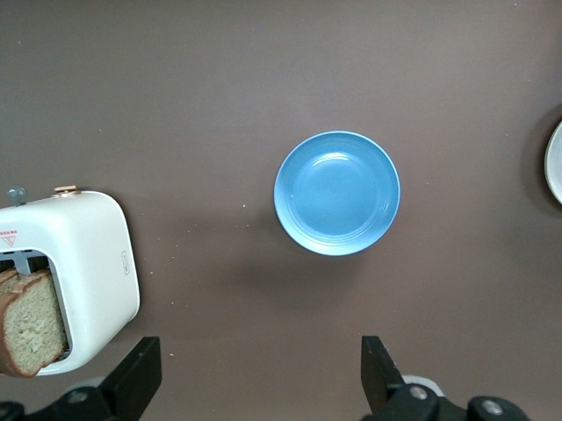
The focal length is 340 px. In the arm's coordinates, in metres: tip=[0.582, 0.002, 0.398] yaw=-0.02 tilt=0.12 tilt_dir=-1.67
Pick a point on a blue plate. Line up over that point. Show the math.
Blue plate: pixel (336, 193)
Spot straight below the gripper: (279, 202)
Gap right in the picture ≈ 0.093 m
Gap up in the picture ≈ 0.011 m
Picture right, in the arm's axes = (cos(yaw), sin(yaw)) = (cos(-0.02), sin(-0.02)) = (1.000, -0.020)
Picture up, in the arm's axes = (-sin(yaw), cos(yaw)) = (0.020, 1.000)
Move = gap right × picture right + gap up × picture up = 0.093 × (1.000, -0.020) + 0.011 × (0.020, 1.000) = (0.093, 0.009) m
New position = tip + move = (0.582, 0.002) + (0.093, 0.009) = (0.675, 0.011) m
Length of the move = √(0.093² + 0.009²) = 0.093 m
Lined up before the move (within 0.02 m)? 0.093 ≥ 0.02, so no
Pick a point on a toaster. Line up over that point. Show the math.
Toaster: pixel (73, 231)
Spot straight below the gripper: (279, 202)
Gap right in the picture ≈ -0.257 m
Gap up in the picture ≈ -0.009 m
Picture right, in the arm's axes = (cos(yaw), sin(yaw)) = (cos(-0.02), sin(-0.02)) = (1.000, -0.020)
Picture up, in the arm's axes = (-sin(yaw), cos(yaw)) = (0.020, 1.000)
Move = gap right × picture right + gap up × picture up = -0.257 × (1.000, -0.020) + (-0.009) × (0.020, 1.000) = (-0.257, -0.004) m
New position = tip + move = (0.582, 0.002) + (-0.257, -0.004) = (0.325, -0.002) m
Length of the move = √((-0.257)² + (-0.004)²) = 0.257 m
Lined up before the move (within 0.02 m)? 0.257 ≥ 0.02, so no
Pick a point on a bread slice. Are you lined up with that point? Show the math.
Bread slice: pixel (32, 326)
Spot straight below the gripper: (279, 202)
Gap right in the picture ≈ -0.285 m
Gap up in the picture ≈ -0.107 m
Picture right, in the arm's axes = (cos(yaw), sin(yaw)) = (cos(-0.02), sin(-0.02)) = (1.000, -0.020)
Picture up, in the arm's axes = (-sin(yaw), cos(yaw)) = (0.020, 1.000)
Move = gap right × picture right + gap up × picture up = -0.285 × (1.000, -0.020) + (-0.107) × (0.020, 1.000) = (-0.287, -0.101) m
New position = tip + move = (0.582, 0.002) + (-0.287, -0.101) = (0.295, -0.099) m
Length of the move = √((-0.287)² + (-0.101)²) = 0.304 m
Lined up (within 0.02 m)? 0.304 ≥ 0.02, so no
